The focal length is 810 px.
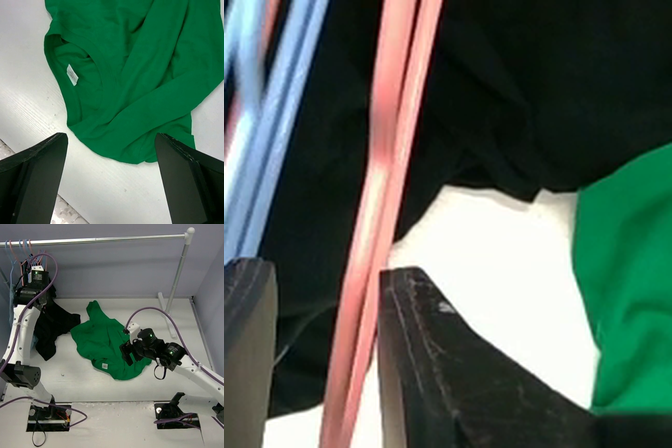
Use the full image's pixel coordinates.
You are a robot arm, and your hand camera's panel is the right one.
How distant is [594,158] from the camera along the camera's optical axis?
0.43 meters

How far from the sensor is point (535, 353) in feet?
1.51

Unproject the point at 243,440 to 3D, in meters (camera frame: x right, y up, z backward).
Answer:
(-0.030, -0.032, -0.119)

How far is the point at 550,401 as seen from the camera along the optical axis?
84 millimetres

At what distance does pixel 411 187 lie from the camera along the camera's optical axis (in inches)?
17.18

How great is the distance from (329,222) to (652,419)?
29.5 cm

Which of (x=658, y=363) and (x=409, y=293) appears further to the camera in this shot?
(x=658, y=363)

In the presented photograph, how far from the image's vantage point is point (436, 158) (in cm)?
43.5

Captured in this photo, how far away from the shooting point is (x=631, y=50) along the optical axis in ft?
1.42

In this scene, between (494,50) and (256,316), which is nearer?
(256,316)

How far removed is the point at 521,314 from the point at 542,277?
0.94 inches

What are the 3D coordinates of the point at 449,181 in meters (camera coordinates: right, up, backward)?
(0.000, 0.024, -0.458)

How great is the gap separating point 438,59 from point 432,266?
0.384 ft

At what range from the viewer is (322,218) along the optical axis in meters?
0.32

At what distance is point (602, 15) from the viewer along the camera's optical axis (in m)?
0.43

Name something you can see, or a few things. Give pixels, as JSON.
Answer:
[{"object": "pink hanger", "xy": [403, 92]}]

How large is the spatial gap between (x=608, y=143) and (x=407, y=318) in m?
0.34
